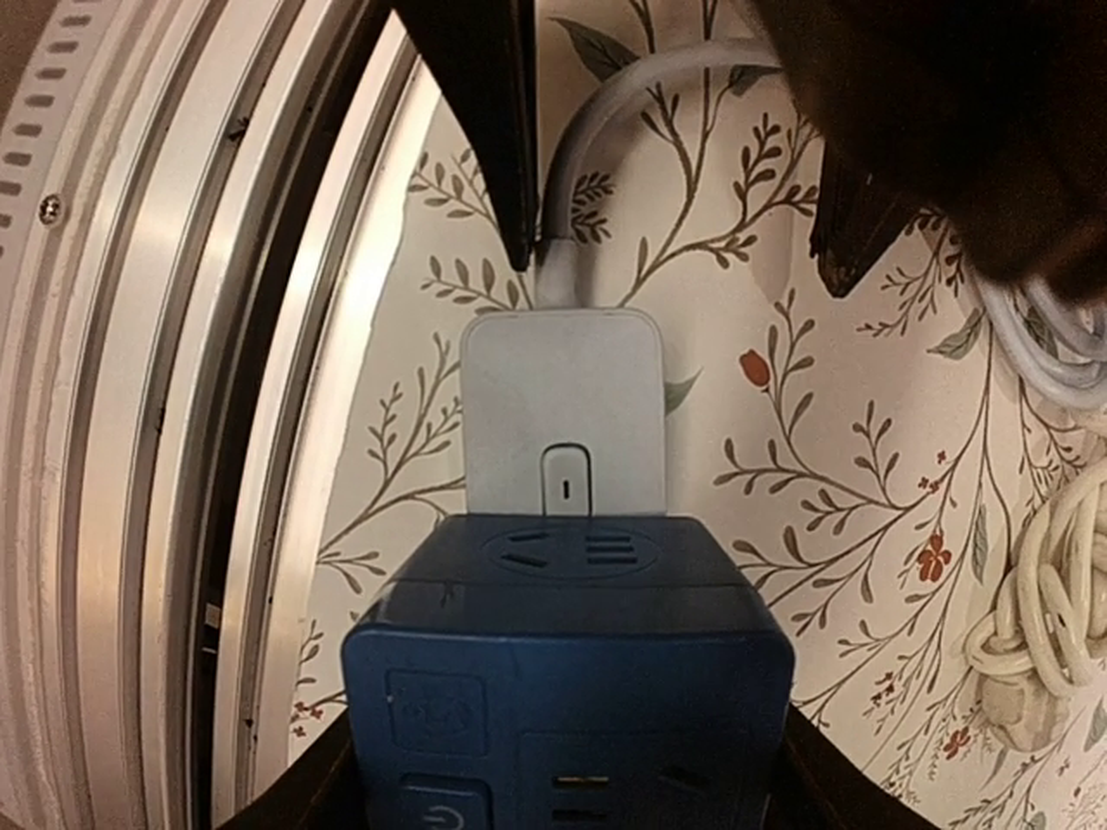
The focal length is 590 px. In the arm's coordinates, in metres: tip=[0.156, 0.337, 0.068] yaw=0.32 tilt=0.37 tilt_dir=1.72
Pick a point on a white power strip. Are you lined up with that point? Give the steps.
White power strip: at (563, 388)
Going straight down, the gripper lands at: (562, 715)
Error right in the picture ~ 0.004 m
Error up in the picture ~ 0.054 m
Picture right, in the arm's axes = (cos(yaw), sin(yaw)) = (cos(0.32), sin(0.32)) = (0.949, 0.315)
Picture up, in the arm's axes = (-sin(yaw), cos(yaw)) = (-0.315, 0.949)
Move = error right * picture right + error up * picture up = 0.004 * (0.949, 0.315) + 0.054 * (-0.315, 0.949) = (-0.013, 0.053) m
New position = tip + move = (0.156, 0.337) + (-0.013, 0.053) = (0.143, 0.390) m
Length of the move = sqrt((-0.013)**2 + 0.053**2) = 0.055 m
Lined up (within 0.02 m)? 0.055 >= 0.02, so no
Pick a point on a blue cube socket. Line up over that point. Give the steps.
Blue cube socket: at (550, 673)
Going straight down, the gripper lands at: (562, 715)
Error right in the picture ~ -0.003 m
Error up in the picture ~ 0.023 m
Picture right, in the arm's axes = (cos(yaw), sin(yaw)) = (cos(0.32), sin(0.32)) = (0.949, 0.315)
Picture up, in the arm's axes = (-sin(yaw), cos(yaw)) = (-0.315, 0.949)
Move = error right * picture right + error up * picture up = -0.003 * (0.949, 0.315) + 0.023 * (-0.315, 0.949) = (-0.010, 0.021) m
New position = tip + move = (0.156, 0.337) + (-0.010, 0.021) = (0.146, 0.358) m
Length of the move = sqrt((-0.010)**2 + 0.021**2) = 0.023 m
Lined up before the move (within 0.02 m)? 0.023 >= 0.02, so no
